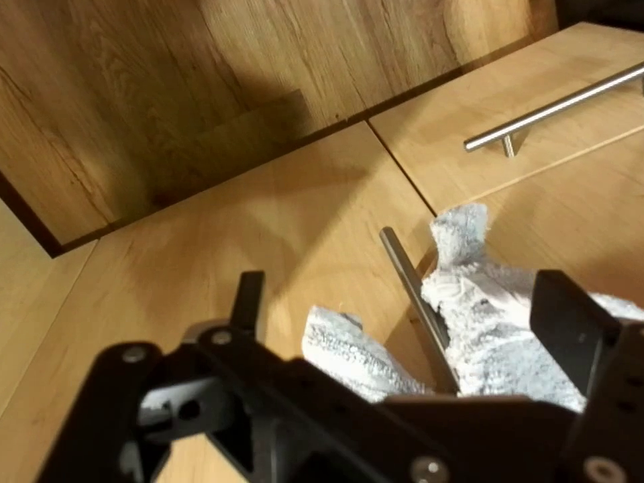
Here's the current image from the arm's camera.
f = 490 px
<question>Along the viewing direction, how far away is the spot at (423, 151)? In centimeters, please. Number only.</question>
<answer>51.9</answer>
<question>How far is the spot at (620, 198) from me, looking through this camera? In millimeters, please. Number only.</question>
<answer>343</answer>
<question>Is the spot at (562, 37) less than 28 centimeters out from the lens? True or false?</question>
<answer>false</answer>
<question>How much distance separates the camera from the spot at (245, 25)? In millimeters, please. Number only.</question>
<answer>673</answer>
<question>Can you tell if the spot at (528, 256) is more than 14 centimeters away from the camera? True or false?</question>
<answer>true</answer>
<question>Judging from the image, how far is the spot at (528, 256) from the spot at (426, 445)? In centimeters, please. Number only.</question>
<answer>28.5</answer>
